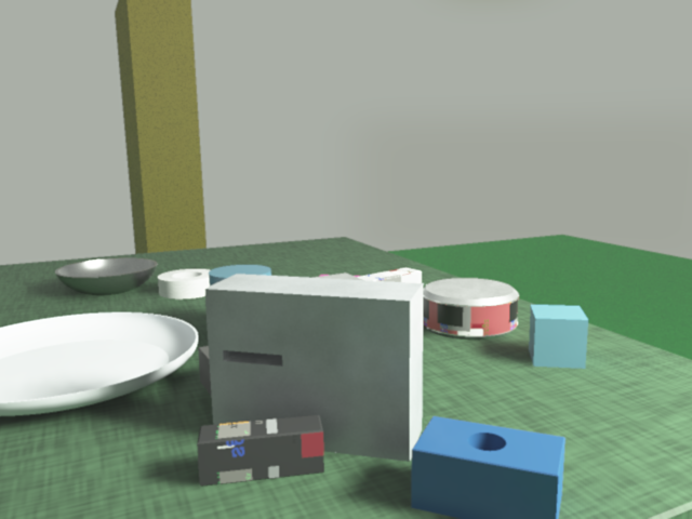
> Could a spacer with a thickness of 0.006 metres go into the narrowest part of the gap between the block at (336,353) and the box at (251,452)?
no
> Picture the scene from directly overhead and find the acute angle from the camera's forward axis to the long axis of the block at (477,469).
about 66 deg
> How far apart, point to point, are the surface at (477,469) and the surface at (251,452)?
about 0.110 metres
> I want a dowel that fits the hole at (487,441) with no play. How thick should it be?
about 0.017 metres
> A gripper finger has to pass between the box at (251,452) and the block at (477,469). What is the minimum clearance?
about 0.050 metres
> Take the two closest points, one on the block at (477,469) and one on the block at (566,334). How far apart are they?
about 0.163 metres
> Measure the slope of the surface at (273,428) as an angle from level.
about 0 deg
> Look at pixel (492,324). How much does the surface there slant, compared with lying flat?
about 90 deg
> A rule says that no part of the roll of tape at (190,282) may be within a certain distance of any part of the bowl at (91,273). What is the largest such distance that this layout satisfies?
about 0.010 metres
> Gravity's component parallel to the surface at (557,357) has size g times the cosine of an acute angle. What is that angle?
about 0 deg
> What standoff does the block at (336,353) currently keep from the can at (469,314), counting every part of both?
about 0.161 metres
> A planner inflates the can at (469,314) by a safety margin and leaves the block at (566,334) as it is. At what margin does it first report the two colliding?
about 0.031 metres
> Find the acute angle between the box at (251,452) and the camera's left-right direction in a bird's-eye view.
about 8 deg
